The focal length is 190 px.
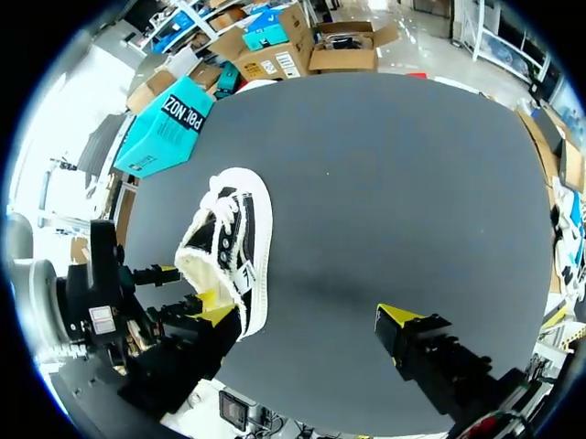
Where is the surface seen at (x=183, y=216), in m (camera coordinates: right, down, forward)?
(-0.271, -0.037, 0.366)

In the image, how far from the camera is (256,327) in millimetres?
249

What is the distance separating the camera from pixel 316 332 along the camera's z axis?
0.779 feet

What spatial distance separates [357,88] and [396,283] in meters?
0.36

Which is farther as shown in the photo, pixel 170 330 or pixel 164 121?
pixel 164 121

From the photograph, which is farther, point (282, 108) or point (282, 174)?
point (282, 108)

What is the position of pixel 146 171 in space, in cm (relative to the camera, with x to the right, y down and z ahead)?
(-52.5, -20.4, 45.3)

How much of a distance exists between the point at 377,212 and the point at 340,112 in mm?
195

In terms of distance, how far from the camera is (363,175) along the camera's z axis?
256 mm

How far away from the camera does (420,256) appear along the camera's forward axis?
0.21 m

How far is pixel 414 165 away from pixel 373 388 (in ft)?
1.07

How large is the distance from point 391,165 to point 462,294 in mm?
207

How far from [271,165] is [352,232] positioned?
0.18 metres

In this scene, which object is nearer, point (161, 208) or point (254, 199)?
point (254, 199)

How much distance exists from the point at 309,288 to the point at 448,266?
191 mm

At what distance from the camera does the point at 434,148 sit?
0.23 meters

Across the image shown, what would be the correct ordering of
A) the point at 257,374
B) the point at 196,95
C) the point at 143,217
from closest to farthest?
the point at 257,374, the point at 196,95, the point at 143,217

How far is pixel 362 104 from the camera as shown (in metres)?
0.28

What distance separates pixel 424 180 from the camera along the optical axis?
0.744 feet

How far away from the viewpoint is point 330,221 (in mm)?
260

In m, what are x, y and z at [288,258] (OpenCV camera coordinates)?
(-0.023, 0.036, 0.270)

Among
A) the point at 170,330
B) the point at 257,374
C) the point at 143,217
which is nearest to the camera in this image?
the point at 170,330

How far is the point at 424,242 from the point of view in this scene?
0.21 meters
